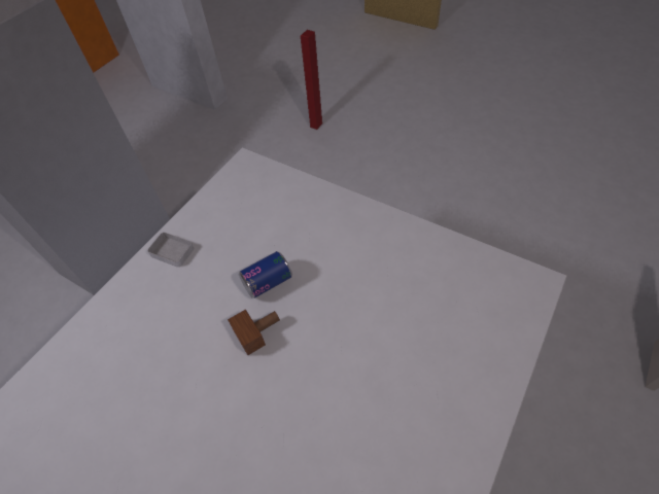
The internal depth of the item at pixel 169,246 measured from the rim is 21 mm.
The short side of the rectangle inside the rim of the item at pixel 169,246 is 68 mm.
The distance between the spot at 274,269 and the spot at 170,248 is 326 mm.
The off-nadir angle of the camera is 36 degrees.
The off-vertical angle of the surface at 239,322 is 90 degrees.
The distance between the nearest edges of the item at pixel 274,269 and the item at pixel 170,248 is 174 mm.
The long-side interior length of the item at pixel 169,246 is 95 mm.
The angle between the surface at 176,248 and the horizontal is 0 degrees.
